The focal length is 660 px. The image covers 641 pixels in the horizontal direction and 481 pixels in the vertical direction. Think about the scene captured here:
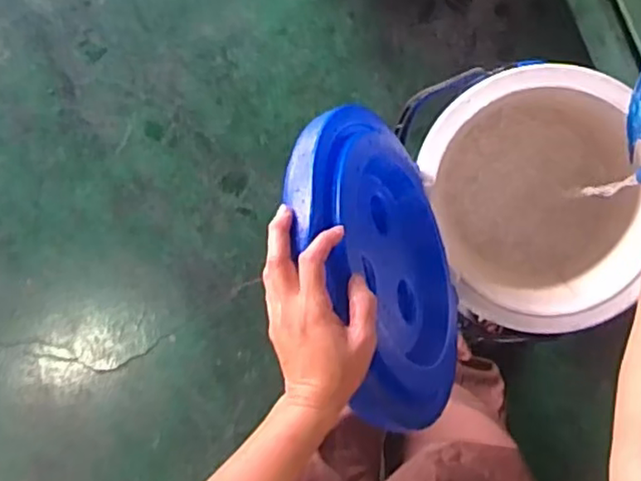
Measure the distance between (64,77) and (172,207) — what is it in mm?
325

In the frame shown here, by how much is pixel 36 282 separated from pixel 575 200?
108.0 centimetres

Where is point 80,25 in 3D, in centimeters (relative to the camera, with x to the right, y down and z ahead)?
(-46.0, -41.6, 131.3)

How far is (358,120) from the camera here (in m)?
0.640

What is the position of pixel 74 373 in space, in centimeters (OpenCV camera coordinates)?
(-50.6, 27.4, 143.2)

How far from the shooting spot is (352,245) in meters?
0.549

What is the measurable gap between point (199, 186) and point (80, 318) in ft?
1.264

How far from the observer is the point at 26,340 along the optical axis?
1.465 metres

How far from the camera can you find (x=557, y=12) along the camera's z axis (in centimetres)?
109.1

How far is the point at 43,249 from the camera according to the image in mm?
1410

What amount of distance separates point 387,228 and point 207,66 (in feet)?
2.355

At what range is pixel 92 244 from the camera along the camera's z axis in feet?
4.509

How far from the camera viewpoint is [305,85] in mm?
1240

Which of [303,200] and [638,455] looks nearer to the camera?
[638,455]

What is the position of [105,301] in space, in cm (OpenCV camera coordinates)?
(-43.6, 12.3, 140.4)

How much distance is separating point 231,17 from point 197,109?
184 millimetres

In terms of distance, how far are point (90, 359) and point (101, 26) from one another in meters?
0.669

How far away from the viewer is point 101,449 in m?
1.416

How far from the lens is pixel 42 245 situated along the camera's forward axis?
1.412 metres

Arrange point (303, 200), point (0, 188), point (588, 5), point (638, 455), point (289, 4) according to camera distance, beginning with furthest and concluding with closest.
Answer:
1. point (0, 188)
2. point (289, 4)
3. point (588, 5)
4. point (303, 200)
5. point (638, 455)

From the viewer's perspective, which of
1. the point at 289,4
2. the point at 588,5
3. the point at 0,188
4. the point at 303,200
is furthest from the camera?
the point at 0,188

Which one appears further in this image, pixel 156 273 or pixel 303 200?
pixel 156 273

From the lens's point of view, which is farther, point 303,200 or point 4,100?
point 4,100
